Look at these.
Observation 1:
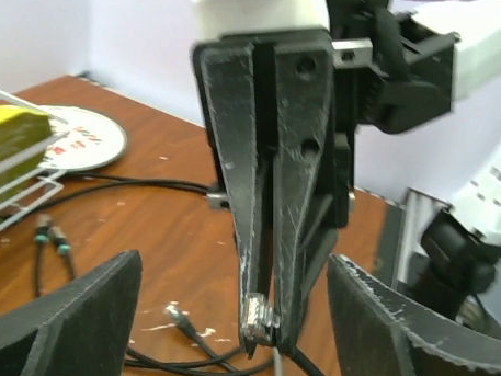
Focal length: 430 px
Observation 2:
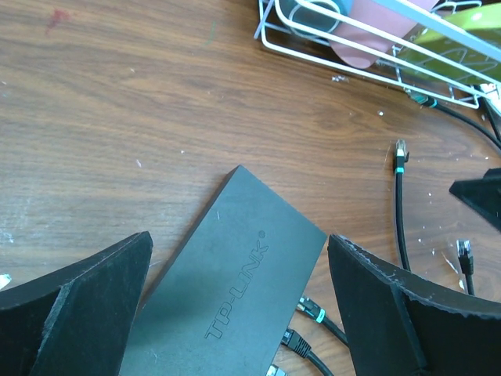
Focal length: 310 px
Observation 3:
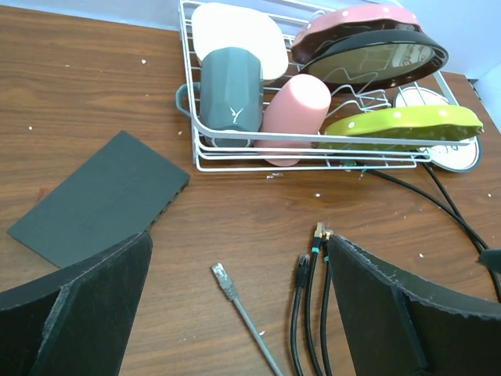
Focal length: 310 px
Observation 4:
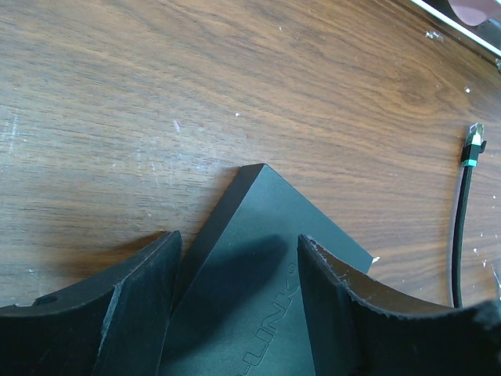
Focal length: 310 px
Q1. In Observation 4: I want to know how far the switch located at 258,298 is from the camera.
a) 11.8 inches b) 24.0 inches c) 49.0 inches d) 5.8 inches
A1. d

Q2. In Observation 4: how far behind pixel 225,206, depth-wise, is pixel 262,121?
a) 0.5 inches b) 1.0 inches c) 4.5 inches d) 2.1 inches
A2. b

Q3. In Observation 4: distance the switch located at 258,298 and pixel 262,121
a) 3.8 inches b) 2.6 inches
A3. a

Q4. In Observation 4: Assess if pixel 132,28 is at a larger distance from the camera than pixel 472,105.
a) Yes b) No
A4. b

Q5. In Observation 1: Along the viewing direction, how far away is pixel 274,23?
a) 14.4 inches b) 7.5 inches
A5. b

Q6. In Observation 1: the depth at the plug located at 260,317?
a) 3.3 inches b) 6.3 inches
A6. b

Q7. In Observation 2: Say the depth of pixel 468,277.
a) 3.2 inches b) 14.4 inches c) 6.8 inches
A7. b

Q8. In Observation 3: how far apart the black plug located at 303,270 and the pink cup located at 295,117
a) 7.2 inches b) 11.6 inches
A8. a

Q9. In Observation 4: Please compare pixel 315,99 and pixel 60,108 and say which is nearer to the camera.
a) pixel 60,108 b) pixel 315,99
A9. a

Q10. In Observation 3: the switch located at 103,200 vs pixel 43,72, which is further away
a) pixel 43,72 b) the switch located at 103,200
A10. a

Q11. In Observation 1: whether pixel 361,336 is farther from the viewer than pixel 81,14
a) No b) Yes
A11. a

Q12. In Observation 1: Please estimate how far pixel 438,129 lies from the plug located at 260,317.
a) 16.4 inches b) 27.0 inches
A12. b

